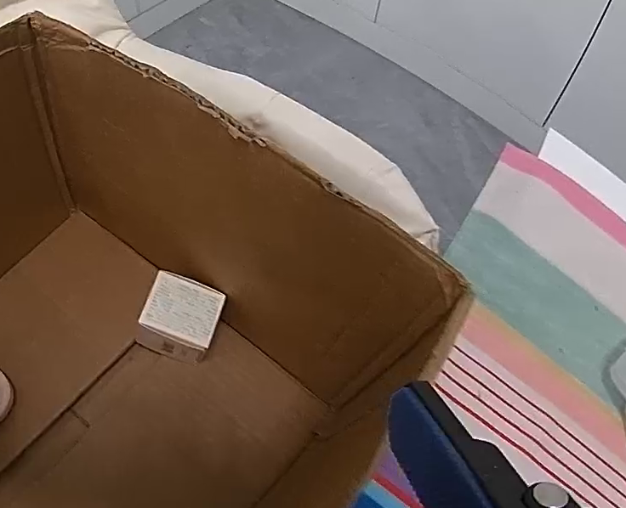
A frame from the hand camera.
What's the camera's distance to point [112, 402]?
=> Point [112, 402] sits about 14 in away.
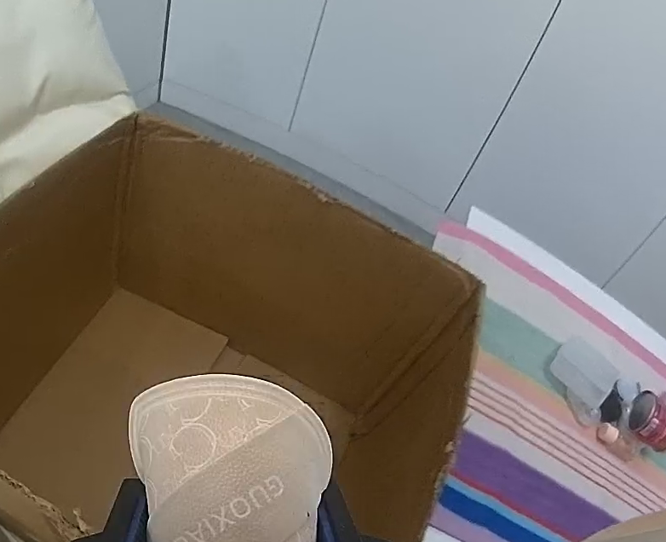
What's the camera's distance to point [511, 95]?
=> Point [511, 95] sits about 44 in away.
